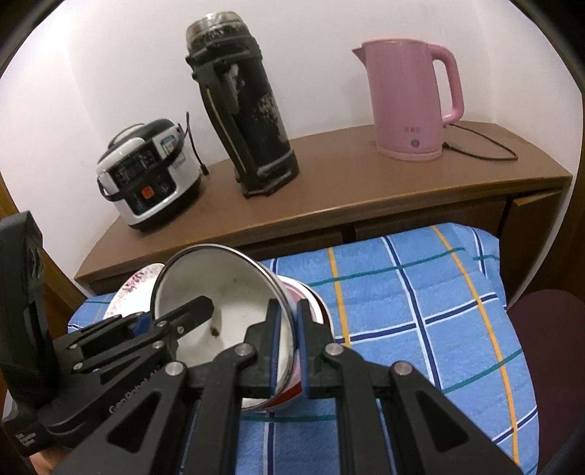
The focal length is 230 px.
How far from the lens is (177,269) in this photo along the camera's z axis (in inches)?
5.62

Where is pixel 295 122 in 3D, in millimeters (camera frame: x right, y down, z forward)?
(29, -365, 564)

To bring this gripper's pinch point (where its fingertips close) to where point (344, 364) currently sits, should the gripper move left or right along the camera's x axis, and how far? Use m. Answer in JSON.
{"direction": "right", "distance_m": 0.020}

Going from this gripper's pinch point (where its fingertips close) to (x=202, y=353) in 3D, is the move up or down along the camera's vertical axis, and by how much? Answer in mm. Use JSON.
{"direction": "down", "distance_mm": 45}

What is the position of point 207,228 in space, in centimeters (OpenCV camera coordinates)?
(-12.8, -3.5, 35.1)

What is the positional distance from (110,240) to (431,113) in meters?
0.814

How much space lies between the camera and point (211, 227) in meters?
0.350

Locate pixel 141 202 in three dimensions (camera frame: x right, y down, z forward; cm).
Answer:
(-28.1, -9.2, 36.5)

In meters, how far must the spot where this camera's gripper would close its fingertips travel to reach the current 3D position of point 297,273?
0.161

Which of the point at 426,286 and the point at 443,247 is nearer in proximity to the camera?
the point at 426,286

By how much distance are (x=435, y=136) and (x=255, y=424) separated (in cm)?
49.6

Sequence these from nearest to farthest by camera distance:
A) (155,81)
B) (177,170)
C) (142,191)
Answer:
1. (142,191)
2. (177,170)
3. (155,81)

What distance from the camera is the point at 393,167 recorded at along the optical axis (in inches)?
13.18

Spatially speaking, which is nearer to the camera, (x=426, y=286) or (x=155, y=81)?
(x=426, y=286)

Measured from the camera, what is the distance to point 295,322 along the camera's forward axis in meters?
0.110

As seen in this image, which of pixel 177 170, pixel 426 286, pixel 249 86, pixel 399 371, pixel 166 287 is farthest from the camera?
pixel 177 170

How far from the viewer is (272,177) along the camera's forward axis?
1.182ft

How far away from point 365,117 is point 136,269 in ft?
2.299

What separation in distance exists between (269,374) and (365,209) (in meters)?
0.266

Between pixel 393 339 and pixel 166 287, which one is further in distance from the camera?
pixel 393 339

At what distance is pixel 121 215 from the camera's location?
38.9cm

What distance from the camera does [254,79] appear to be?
10.37 inches

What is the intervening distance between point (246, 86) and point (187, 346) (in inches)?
13.30

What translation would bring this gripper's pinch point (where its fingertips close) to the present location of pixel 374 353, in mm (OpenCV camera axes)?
(85, 64, 59)

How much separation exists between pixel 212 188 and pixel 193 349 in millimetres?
400

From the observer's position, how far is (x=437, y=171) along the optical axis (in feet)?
0.964

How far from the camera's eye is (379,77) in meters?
0.273
